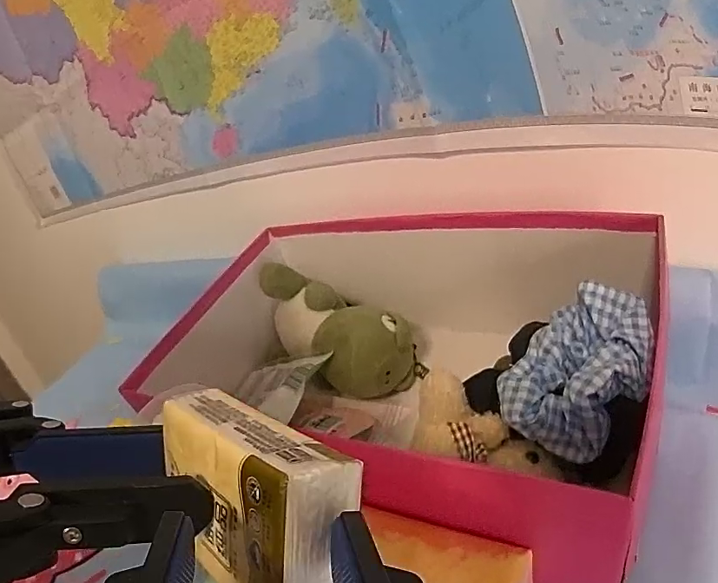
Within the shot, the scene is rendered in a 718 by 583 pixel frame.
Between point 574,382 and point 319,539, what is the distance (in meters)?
0.129

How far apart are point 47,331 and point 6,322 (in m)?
0.342

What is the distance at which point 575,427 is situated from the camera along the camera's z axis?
7.85 inches

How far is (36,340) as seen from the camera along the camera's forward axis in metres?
1.160

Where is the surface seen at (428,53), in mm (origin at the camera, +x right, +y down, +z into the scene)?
(47, -146, 305)

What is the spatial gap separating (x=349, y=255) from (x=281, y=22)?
0.570 ft

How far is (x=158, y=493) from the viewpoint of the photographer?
0.121m

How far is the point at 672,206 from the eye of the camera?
0.898 ft

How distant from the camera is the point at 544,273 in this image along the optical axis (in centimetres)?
30.2

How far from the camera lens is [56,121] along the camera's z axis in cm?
55.7

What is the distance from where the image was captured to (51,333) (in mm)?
1044

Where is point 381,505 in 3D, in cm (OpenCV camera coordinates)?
(1.1, 8.6, 20.7)

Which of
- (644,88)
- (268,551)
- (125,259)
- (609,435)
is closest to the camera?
(268,551)

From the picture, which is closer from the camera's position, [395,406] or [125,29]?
[395,406]

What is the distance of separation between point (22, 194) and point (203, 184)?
458 millimetres

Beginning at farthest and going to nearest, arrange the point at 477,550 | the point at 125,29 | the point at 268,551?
the point at 125,29
the point at 477,550
the point at 268,551

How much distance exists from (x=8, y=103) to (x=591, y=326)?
73.7 centimetres

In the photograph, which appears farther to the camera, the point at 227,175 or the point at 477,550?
the point at 227,175

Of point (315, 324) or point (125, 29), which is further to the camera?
point (125, 29)

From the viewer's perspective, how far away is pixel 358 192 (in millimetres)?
401

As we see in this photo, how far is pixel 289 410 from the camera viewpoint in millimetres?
298

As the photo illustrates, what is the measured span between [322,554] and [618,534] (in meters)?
0.106

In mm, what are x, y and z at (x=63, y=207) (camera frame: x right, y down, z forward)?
(-407, -133, 671)
